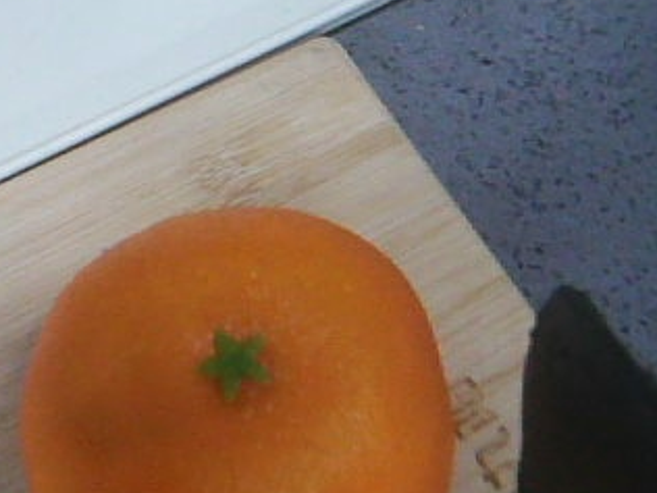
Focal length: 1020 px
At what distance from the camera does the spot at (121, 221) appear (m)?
Close to 0.219 m.
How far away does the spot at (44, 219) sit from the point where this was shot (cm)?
The depth is 21.9 cm.
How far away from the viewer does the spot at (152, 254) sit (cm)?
I'd estimate 16.9 cm.
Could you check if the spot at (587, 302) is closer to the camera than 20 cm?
yes
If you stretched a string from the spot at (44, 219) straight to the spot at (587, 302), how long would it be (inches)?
It comes to 5.6 in.
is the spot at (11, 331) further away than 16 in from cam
no
